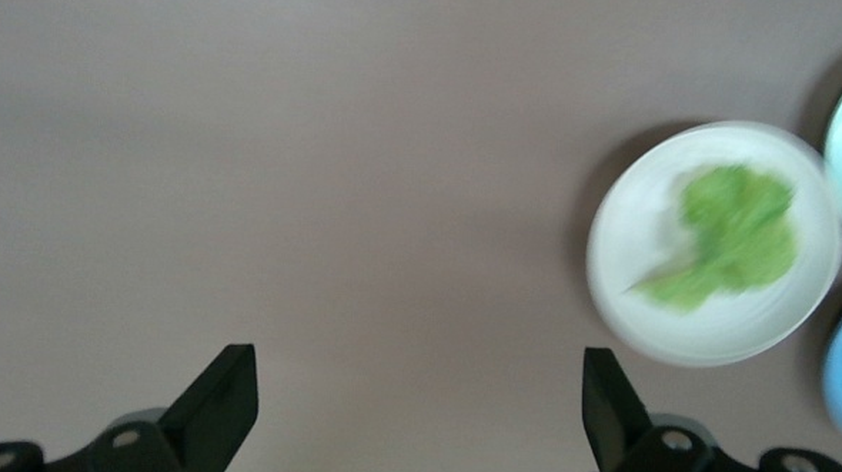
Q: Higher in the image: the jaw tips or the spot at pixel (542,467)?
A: the jaw tips
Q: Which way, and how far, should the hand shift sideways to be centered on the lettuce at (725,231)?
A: 25.8 cm right
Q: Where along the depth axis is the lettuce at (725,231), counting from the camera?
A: 50.4 cm
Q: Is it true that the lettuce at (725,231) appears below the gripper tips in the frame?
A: no
